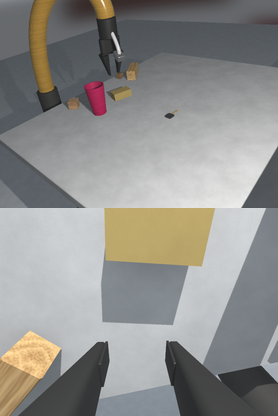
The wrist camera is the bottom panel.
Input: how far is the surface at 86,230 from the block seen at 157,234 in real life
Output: Around 6.4 centimeters.
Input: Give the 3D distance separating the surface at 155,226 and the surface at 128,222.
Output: 1.8 centimeters or so.
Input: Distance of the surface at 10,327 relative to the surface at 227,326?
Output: Around 24.1 centimeters.
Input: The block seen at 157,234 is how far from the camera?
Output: Around 11.5 centimeters.
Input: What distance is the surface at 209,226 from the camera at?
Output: The surface at 209,226 sits about 11.3 centimeters away.
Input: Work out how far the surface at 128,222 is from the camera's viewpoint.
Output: Roughly 11.1 centimeters.
